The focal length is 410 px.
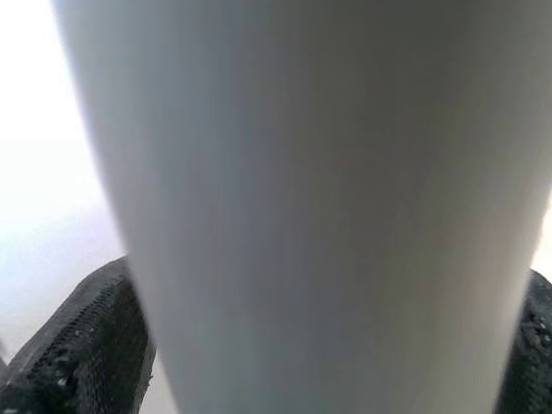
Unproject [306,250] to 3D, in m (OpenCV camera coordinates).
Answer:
(0.004, 0.005, 0.049)

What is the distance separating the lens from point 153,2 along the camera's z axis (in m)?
0.049

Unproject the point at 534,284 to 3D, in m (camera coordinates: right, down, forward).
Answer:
(0.042, 0.013, 0.066)

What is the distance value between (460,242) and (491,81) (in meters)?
0.021

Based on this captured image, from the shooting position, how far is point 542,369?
0.061 metres

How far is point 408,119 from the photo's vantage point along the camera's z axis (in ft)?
0.152

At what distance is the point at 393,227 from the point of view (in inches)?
1.94

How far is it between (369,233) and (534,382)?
0.129 ft

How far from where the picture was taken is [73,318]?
0.063 m

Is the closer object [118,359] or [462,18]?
[462,18]

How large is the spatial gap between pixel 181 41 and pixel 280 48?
0.47 inches

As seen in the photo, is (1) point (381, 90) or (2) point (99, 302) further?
(2) point (99, 302)

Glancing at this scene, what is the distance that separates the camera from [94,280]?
2.76 inches

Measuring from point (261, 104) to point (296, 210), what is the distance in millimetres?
13

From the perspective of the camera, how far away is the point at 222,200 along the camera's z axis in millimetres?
50

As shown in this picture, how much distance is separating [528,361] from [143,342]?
0.064 m

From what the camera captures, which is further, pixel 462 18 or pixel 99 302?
pixel 99 302

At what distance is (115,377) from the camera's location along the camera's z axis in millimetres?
66

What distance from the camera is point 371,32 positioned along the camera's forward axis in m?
0.043

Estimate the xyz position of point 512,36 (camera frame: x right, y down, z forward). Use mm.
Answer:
(29, -21, 50)
